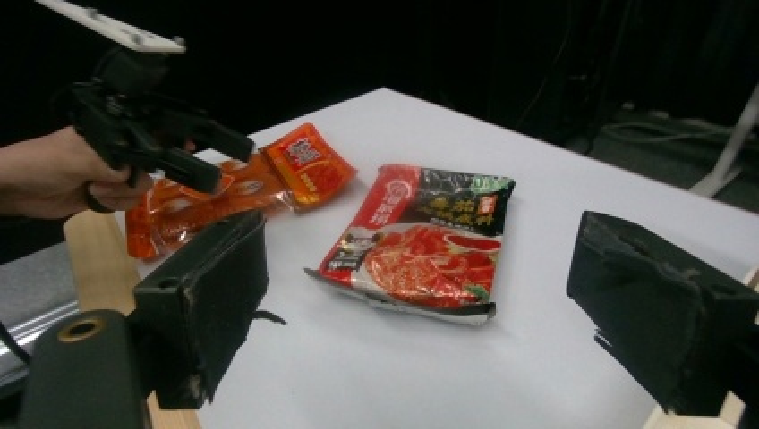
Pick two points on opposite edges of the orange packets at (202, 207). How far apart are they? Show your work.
Real size: about 25.7 cm
Endpoints: (127, 237), (337, 155)
Apparent size = sqrt((337 - 127)^2 + (237 - 155)^2) = 225 px
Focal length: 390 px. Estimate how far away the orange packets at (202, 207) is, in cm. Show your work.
Depth = focal length * real size / apparent size = 390 * 25.7 / 225 = 44.5 cm
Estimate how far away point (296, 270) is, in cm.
37.1
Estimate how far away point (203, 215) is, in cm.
42.2
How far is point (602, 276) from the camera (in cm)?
8.4
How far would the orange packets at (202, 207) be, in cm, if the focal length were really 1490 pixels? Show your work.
Depth = focal length * real size / apparent size = 1490 * 25.7 / 225 = 170.2 cm
